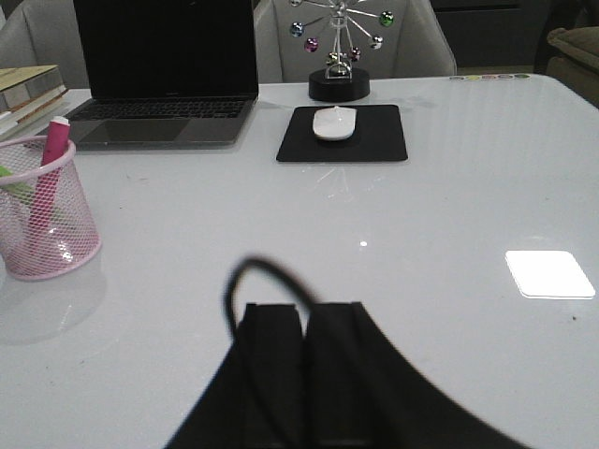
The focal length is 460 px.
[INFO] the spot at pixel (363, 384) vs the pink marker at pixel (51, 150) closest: The spot at pixel (363, 384)
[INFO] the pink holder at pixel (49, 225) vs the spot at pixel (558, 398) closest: The spot at pixel (558, 398)
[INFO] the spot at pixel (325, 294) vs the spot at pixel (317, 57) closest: The spot at pixel (325, 294)
